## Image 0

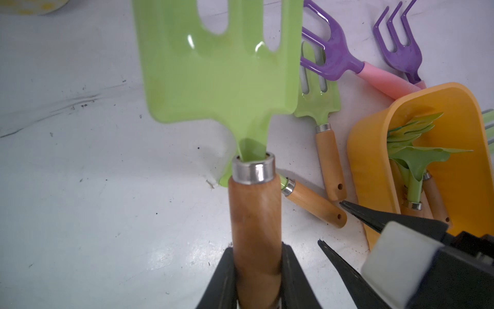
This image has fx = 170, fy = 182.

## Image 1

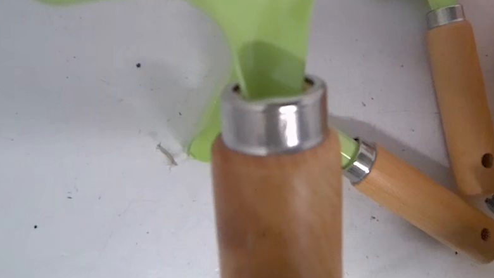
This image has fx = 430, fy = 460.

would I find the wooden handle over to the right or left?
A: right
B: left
A
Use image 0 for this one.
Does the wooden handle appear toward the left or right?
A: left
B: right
B
